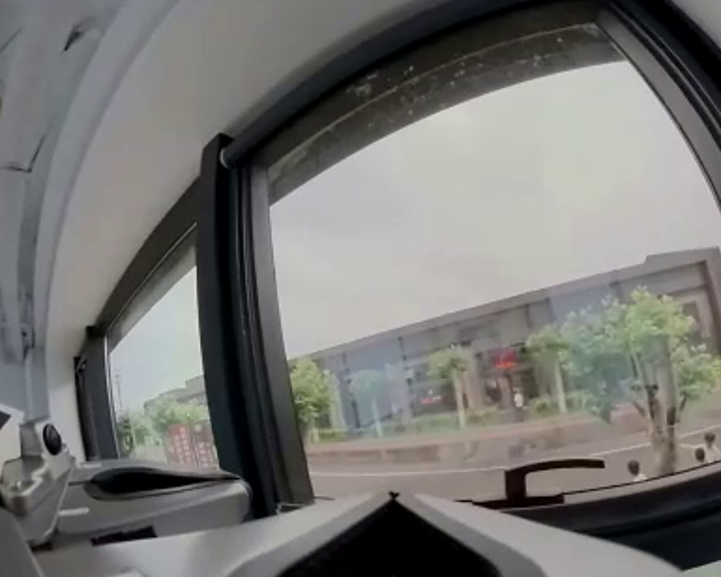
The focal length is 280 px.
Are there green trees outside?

Yes, there are several green trees outside.

Estimate the true distance between the handle at pixel x=515, y=482 and pixel x=208, y=188. In centimetres, please.

Around 78.8 centimetres

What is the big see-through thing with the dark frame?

It is a window.

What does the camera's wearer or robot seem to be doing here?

Unclear, perhaps working near a window

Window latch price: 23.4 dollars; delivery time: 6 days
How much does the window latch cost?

The window latch costs 23.4 dollars.

Camera-wise, the handle at pixel x=515, y=482 or pixel x=208, y=188, which is closer?

The handle at pixel x=515, y=482

